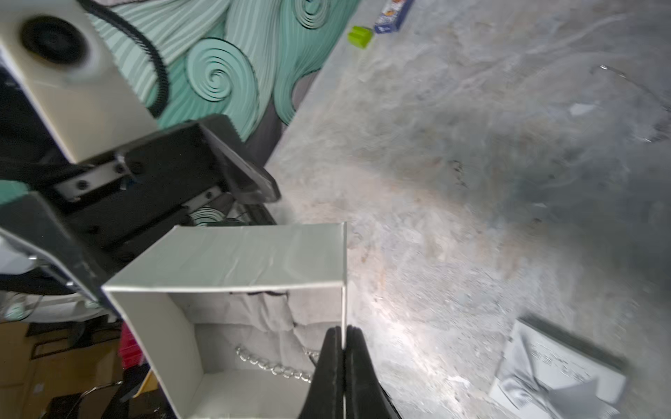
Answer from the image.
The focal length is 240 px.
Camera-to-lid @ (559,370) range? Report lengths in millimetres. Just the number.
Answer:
219
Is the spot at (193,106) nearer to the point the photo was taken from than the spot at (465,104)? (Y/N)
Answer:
N
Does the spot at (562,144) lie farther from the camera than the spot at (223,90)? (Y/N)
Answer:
N
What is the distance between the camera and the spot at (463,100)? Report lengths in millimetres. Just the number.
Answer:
361
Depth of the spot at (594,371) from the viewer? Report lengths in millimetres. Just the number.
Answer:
207
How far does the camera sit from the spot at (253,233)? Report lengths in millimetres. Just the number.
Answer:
111
